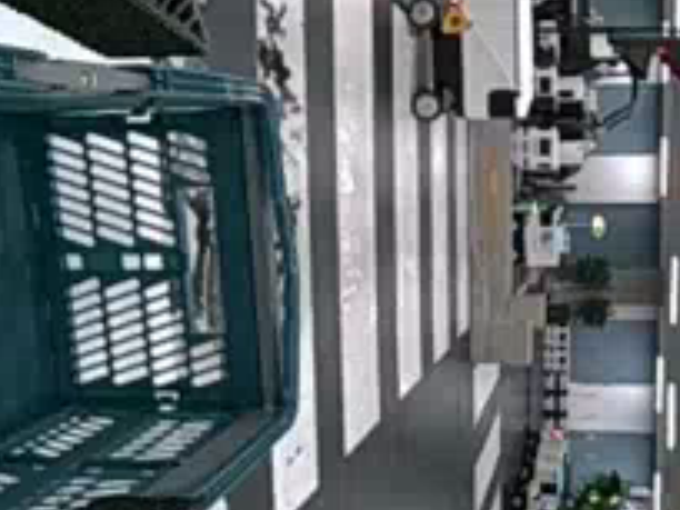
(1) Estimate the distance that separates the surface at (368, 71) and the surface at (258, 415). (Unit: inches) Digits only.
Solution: 131.4
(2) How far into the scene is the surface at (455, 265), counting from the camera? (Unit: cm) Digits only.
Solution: 577.3
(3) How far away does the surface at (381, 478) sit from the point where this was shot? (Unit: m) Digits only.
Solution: 3.839
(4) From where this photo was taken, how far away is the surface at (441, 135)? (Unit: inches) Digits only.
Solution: 208.3
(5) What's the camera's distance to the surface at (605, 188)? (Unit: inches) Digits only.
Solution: 522.8
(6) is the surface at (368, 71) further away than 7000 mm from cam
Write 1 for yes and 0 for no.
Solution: 0
